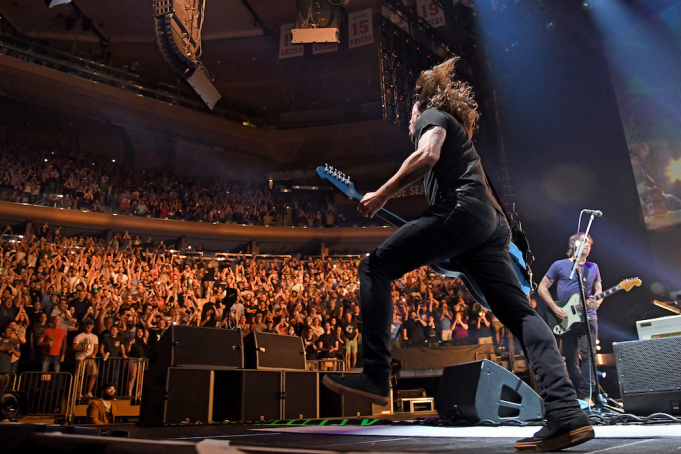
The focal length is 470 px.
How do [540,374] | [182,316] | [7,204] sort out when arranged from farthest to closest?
1. [7,204]
2. [182,316]
3. [540,374]

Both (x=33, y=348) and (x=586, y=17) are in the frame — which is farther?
(x=586, y=17)

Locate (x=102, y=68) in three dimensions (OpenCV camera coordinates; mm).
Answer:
(-7913, -5270, 15508)

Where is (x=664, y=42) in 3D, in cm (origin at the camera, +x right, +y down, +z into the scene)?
(557, -317, 802)

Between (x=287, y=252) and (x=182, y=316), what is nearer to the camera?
(x=182, y=316)

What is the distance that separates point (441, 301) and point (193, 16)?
7.28 meters

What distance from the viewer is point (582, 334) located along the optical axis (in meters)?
4.67

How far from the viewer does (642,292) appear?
7617mm

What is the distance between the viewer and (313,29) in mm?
10297

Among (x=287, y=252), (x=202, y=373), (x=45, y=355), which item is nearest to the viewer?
(x=202, y=373)

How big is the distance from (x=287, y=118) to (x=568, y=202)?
1341 centimetres

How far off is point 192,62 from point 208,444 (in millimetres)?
7765

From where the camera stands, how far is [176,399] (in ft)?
13.6

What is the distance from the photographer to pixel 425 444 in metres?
1.78

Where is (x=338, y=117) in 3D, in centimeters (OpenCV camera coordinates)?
(-8, -441, 1878)

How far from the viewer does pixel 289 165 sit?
65.6 ft

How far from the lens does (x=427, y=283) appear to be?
469 inches

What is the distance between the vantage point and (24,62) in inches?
543

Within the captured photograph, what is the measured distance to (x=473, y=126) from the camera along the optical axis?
7.63ft

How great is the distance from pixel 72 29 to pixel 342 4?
11028 millimetres

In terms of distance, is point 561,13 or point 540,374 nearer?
point 540,374

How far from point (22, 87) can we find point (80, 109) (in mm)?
1712

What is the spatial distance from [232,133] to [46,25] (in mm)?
6950
